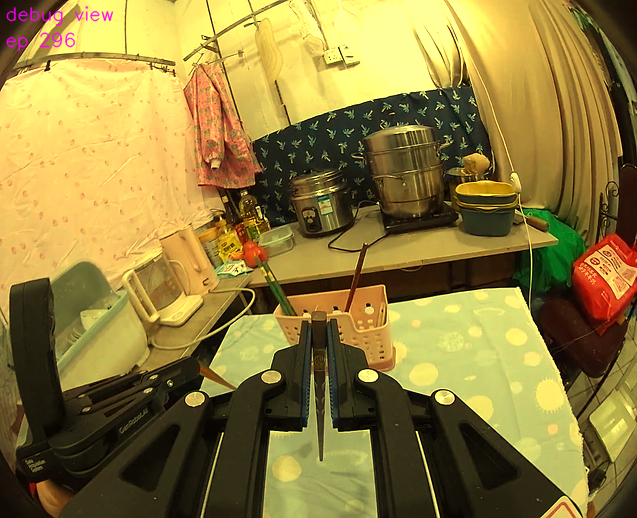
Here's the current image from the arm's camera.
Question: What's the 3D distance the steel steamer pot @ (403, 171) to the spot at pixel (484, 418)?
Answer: 0.740 metres.

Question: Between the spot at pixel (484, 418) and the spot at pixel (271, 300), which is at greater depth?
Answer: The spot at pixel (271, 300).

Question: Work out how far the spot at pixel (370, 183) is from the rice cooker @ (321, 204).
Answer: 0.381 metres.

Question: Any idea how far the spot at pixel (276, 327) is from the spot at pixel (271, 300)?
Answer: 0.392 metres.

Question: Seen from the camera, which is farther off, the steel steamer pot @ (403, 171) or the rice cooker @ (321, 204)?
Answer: The rice cooker.

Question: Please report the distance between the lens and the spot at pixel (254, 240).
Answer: 1.139 metres.

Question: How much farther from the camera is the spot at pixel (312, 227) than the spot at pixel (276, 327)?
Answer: 0.389 metres.

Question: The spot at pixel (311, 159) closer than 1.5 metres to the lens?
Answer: Yes.

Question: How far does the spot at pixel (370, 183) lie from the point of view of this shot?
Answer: 1.192 metres.

